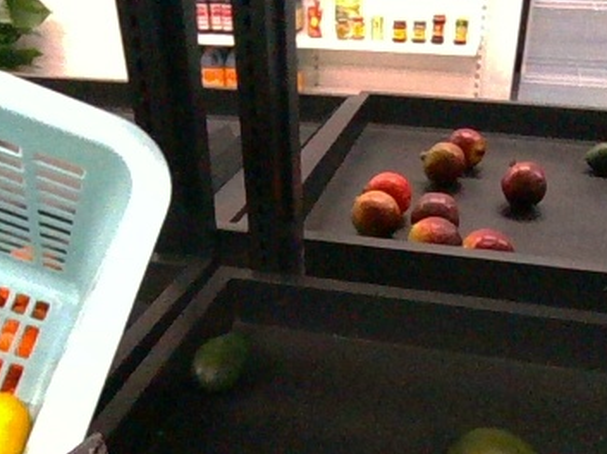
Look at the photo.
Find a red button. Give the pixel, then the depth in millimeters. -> There isn't a red button in this view.
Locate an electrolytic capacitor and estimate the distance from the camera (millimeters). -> No electrolytic capacitor in view, so I can't say.
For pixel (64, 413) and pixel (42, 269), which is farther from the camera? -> pixel (42, 269)
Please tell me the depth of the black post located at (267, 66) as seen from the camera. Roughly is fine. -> 825mm
